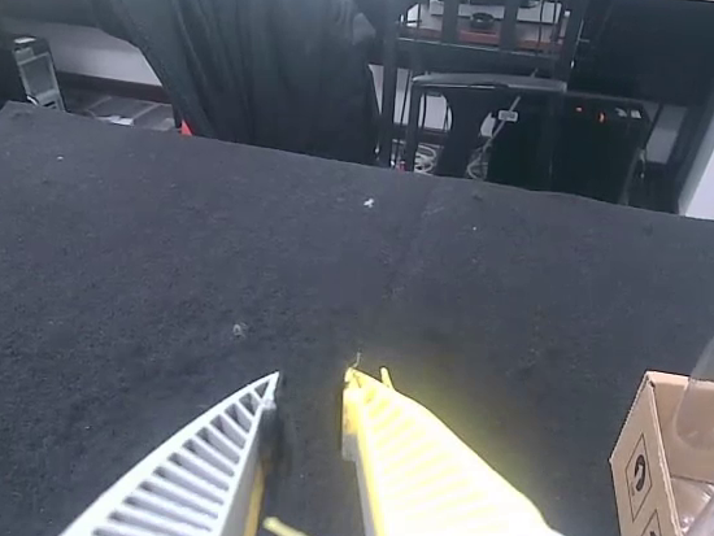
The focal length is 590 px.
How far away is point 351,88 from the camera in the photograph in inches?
37.72

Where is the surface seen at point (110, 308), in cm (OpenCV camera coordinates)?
(-14.6, 2.4, 34.9)

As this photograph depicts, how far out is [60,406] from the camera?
29.1cm

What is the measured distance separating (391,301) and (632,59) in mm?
1451

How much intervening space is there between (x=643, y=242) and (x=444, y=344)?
184mm

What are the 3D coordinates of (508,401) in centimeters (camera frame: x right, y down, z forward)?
(7.6, 6.8, 29.9)

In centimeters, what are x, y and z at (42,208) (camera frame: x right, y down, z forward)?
(-23.2, -4.4, 43.5)

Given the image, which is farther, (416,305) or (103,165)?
(103,165)

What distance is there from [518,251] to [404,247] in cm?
7.8

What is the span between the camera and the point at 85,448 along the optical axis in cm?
27.2

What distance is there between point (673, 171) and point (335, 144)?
1150 mm

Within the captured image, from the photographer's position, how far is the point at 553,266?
39.2cm

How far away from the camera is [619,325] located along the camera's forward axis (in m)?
0.35

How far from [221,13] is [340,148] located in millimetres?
290

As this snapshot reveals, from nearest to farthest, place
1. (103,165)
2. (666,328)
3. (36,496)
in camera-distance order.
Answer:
(36,496) → (666,328) → (103,165)

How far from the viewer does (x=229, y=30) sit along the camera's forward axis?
826 millimetres

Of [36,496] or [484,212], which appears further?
[484,212]

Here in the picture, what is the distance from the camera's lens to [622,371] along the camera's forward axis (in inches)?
12.47

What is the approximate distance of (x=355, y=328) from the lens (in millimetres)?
340

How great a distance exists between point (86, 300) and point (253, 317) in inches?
4.07

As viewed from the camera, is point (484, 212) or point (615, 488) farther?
point (484, 212)

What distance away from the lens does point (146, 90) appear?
6.919 feet

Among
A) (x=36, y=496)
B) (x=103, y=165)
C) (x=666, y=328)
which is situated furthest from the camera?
(x=103, y=165)
